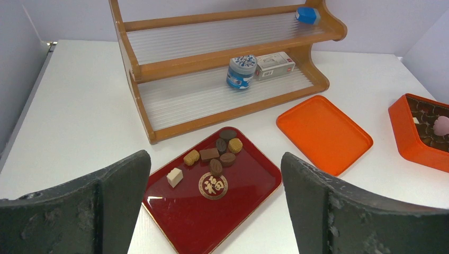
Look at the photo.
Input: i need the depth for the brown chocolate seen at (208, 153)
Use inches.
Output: 17.8 inches.
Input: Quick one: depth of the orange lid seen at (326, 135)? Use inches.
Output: 21.7 inches.
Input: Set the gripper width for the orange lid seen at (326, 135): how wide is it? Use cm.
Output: 18.7 centimeters.
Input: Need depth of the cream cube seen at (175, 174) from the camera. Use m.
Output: 0.410 meters.
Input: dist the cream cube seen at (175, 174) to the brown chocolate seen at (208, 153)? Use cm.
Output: 7.8 centimeters.
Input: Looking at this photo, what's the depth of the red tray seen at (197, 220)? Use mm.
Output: 392 millimeters.
